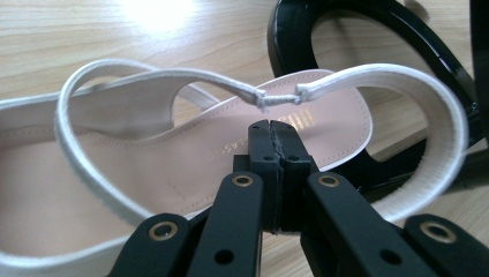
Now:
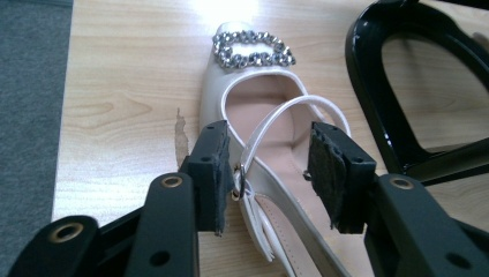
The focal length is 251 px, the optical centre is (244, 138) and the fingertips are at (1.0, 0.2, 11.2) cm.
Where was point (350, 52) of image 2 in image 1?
[272, 46]
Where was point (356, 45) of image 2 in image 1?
[279, 36]
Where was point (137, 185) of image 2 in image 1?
out of view
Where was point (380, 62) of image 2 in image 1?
[311, 52]
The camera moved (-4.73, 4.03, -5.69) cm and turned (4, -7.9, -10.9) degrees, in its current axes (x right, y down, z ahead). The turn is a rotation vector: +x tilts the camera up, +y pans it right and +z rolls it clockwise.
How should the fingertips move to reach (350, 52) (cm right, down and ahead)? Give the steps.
Same point in image 1: (272, 46)
Lens distortion: small
With the camera's turn undone = (272, 46) rotated by (-4, 7.9, 10.9) degrees = (322, 73)
Shift in x = 322 - 350 = -28 px
Pixels from centre = 322 - 244 = 78 px
Depth = (focal length * move right - pixels from centre * move ahead) / shift = (251 * (-4.73) - 78 * (-5.69)) / (-28) = (-1187.23 - (-443.82)) / (-28) = -743.41 / (-28) = 26.6 cm
Right of the camera = (x - centre x) * depth / focal length = (350 - 244) * 26.6 / 251 = 11.2 cm
Down from the camera = (y - centre y) * depth / focal length = (52 - 138) * 26.6 / 251 = -9.1 cm
From the fingertips = (right, down, depth) - fingertips = (11.2, -9.1, 26.6) - (1.0, 0.2, 11.2) = (10.2, -9.3, 15.4) cm
Would the fingertips close on that exact spot? no
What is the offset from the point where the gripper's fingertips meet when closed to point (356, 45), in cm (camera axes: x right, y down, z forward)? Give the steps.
Same point in image 1: (279, 36)
Lens distortion: small
With the camera's turn undone = (279, 36) rotated by (-4, 7.9, 10.9) degrees = (331, 64)
Shift in x = 331 - 356 = -25 px
Pixels from centre = 331 - 244 = 87 px
Depth = (focal length * move right - pixels from centre * move ahead) / shift = (251 * (-4.73) - 87 * (-5.69)) / (-25) = (-1187.23 - (-495.03)) / (-25) = -692.2 / (-25) = 27.7 cm
Right of the camera = (x - centre x) * depth / focal length = (356 - 244) * 27.7 / 251 = 12.4 cm
Down from the camera = (y - centre y) * depth / focal length = (45 - 138) * 27.7 / 251 = -10.3 cm
From the fingertips = (right, down, depth) - fingertips = (12.4, -10.3, 27.7) - (1.0, 0.2, 11.2) = (11.4, -10.5, 16.5) cm
Would the fingertips close on that exact spot? no
